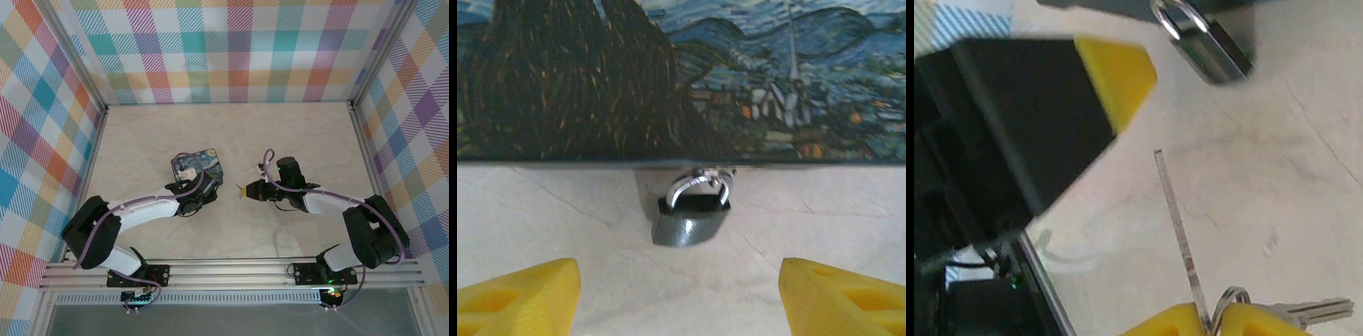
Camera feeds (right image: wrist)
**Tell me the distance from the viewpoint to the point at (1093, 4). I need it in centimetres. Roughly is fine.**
26 cm

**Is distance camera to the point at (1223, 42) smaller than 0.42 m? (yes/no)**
Yes

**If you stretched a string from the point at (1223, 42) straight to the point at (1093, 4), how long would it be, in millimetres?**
76 mm

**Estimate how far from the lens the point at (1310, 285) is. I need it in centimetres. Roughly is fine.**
19 cm

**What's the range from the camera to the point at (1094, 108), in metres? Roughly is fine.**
0.17 m

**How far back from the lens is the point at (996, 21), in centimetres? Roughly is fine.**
69 cm

